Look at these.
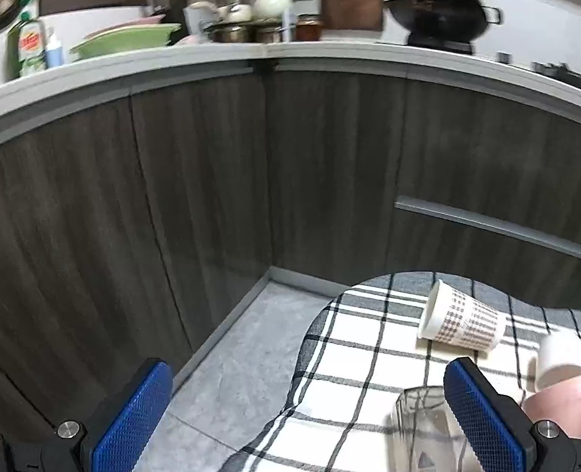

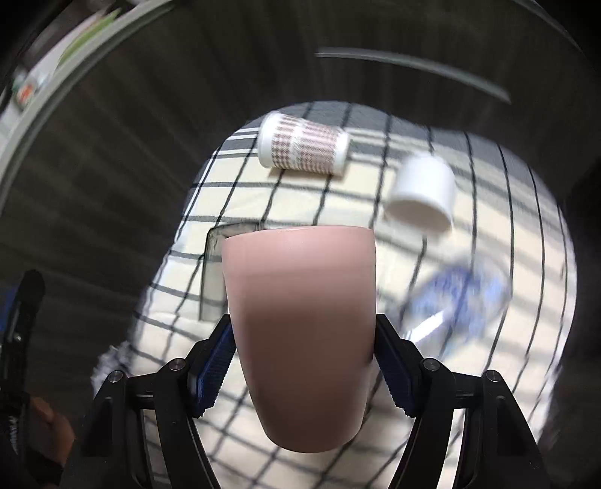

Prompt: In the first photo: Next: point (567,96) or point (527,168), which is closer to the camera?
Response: Should be point (567,96).

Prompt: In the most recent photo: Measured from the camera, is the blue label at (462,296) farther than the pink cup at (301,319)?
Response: Yes

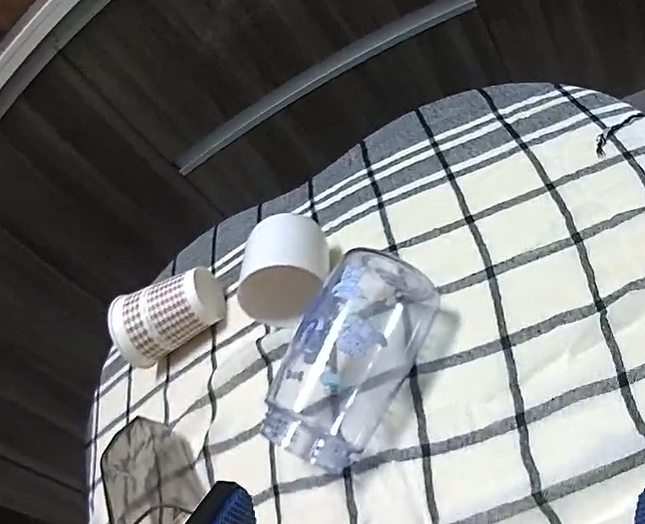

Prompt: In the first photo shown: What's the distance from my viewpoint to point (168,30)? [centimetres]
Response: The camera is 79.3 cm from point (168,30).

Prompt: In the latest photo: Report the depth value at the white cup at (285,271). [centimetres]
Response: About 35.8 cm.

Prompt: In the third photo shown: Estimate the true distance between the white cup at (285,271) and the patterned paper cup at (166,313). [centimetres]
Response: Looks like 14.2 cm.

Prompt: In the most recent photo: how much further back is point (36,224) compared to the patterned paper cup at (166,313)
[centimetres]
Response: 54.2 cm.

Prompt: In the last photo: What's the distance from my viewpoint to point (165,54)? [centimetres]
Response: Roughly 79.2 cm.

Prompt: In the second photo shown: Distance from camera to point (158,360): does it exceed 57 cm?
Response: No

